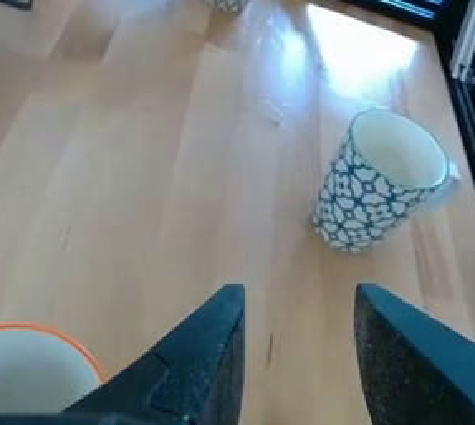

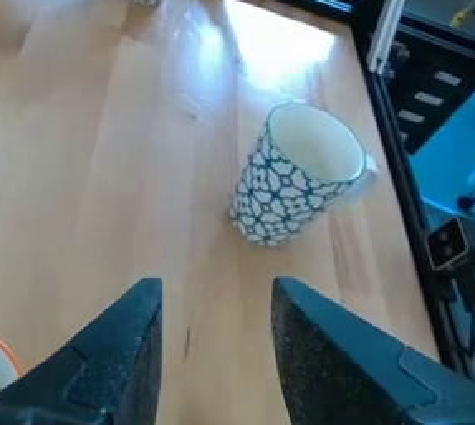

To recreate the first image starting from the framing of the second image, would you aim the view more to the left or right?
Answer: left
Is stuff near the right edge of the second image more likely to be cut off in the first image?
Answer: yes
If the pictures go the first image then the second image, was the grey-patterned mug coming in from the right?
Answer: yes
